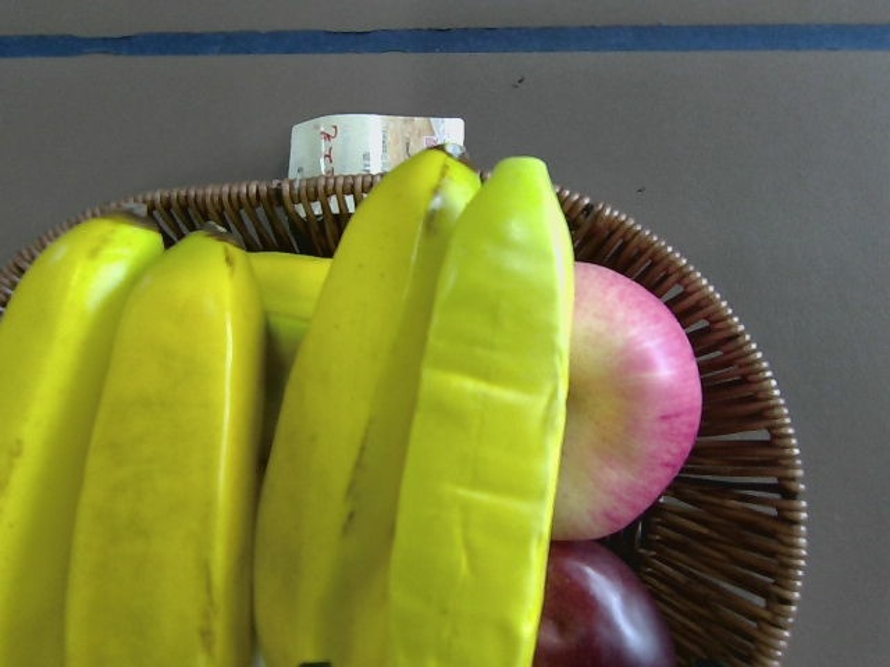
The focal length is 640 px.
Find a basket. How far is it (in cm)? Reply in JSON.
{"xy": [718, 549], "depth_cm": 21.8}
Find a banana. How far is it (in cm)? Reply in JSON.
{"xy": [159, 582], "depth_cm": 14.7}
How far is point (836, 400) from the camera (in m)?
0.24
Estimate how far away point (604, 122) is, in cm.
25.3
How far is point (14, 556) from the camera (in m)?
0.16
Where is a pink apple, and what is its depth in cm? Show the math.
Pixel: (634, 385)
Edge pixels: (621, 529), (643, 288)
Size in pixels = sqrt((643 - 621)^2 + (529 - 288)^2) = 242 px
Actual size: about 6.8 cm
Depth = focal length * actual size / size in pixels = 640 * 6.8 / 242 = 18.0 cm
